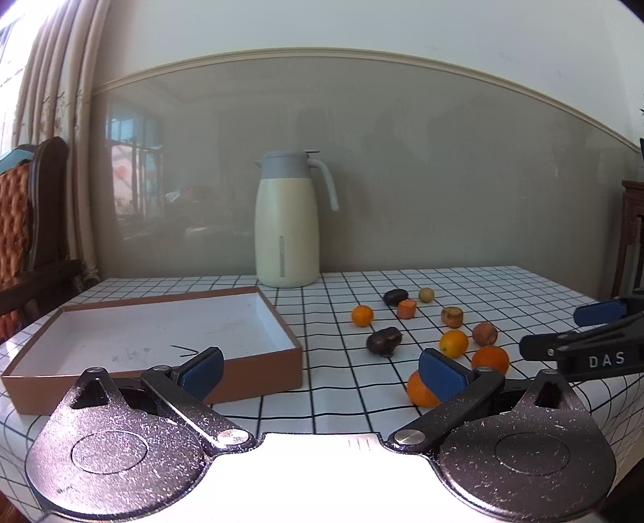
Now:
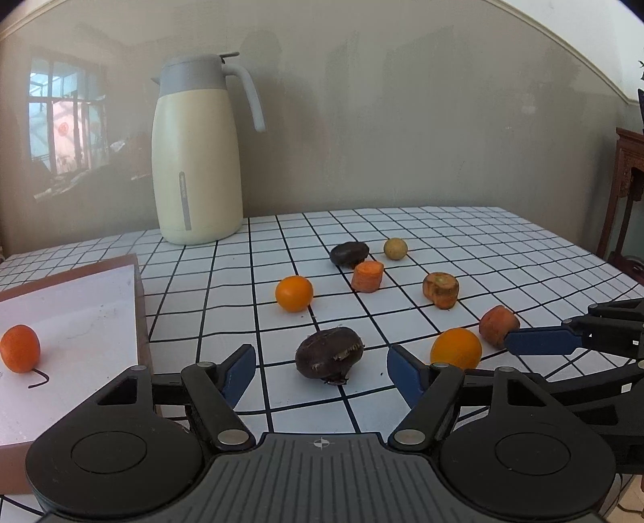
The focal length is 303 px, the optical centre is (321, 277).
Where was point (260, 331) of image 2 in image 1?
[342, 335]
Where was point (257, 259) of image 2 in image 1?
[333, 299]
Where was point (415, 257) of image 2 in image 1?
[439, 301]
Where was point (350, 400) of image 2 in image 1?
[395, 364]
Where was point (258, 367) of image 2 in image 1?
[343, 350]
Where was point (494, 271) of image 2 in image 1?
[495, 309]
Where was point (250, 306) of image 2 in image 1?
[334, 323]
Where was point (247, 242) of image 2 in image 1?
[324, 289]
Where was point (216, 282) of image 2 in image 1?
[308, 310]
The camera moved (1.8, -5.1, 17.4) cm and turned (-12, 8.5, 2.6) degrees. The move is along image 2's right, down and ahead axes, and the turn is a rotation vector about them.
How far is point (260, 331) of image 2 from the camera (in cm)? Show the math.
Same point in image 1: (342, 335)
Lens distortion: small
Without the rotation = (342, 335) rotated by (12, -8.5, -2.6) degrees = (298, 271)
Disparity in y = 271 - 331 = -60 px
Pixels from centre = 271 - 277 = -6 px
Depth = (focal length · move down - pixels from centre · move ahead) / disparity = (303 · (-5.1) - (-6) · 17.4) / (-60) = (-1545.3 - (-104.4)) / (-60) = -1440.9 / (-60) = 24.0 cm
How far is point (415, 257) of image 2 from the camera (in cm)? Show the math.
Same point in image 1: (439, 301)
Lens distortion: too large to triangulate
Depth by eye ≈ 36.1 cm
